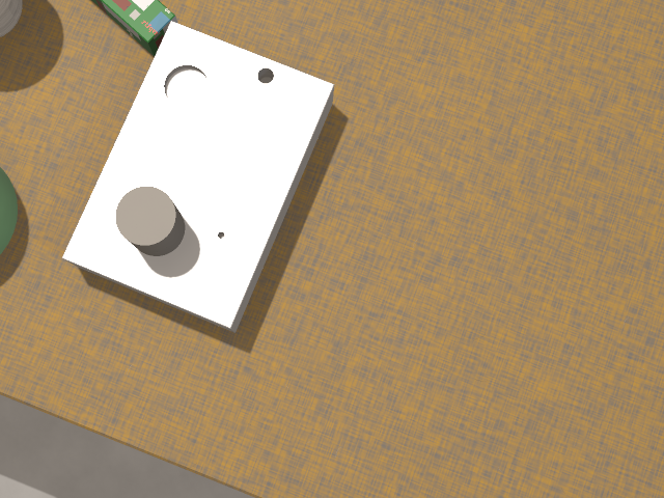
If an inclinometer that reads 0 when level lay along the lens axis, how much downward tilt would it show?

81°

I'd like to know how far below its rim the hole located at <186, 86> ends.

0.006 m

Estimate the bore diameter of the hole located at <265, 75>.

0.011 m

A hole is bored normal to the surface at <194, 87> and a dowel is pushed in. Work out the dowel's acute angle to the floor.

90°

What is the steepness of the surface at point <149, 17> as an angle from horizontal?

0°

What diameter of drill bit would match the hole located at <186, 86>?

0.030 m

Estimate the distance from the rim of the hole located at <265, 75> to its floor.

0.017 m

